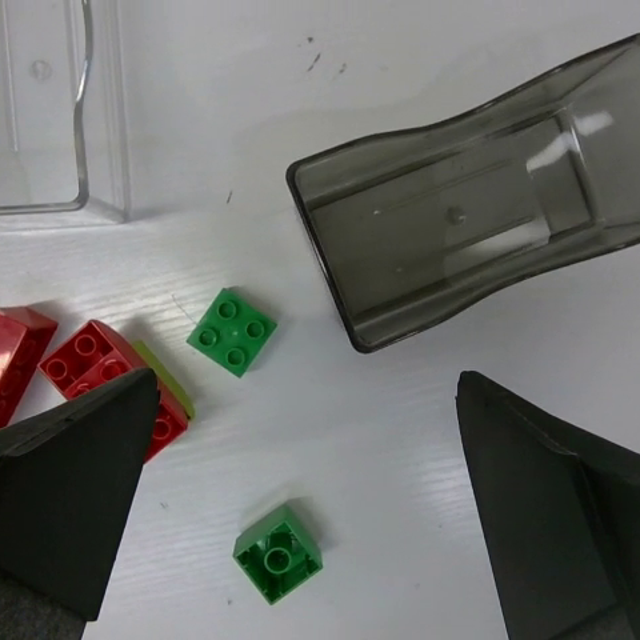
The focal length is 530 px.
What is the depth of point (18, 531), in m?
0.085
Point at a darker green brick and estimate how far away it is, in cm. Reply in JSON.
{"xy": [278, 552], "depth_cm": 26.0}
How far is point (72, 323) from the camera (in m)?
0.261
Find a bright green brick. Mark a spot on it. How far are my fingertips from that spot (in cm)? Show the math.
Where the fingertips would meet: at (304, 383), depth ≈ 14.9 cm
Bright green brick: at (232, 332), depth ≈ 24.7 cm
Forward = object depth - fingertip depth = 24.7 - 14.9 = 9.8 cm
Right of the fingertips ≈ -3.8 cm
Down from the fingertips ≈ -1.1 cm
Total distance = √(forward² + right² + down²) = √(9.8² + (-3.8)² + (-1.1)²) = 10.6 cm
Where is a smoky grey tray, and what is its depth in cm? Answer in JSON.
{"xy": [486, 200], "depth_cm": 27.3}
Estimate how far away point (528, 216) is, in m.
0.275
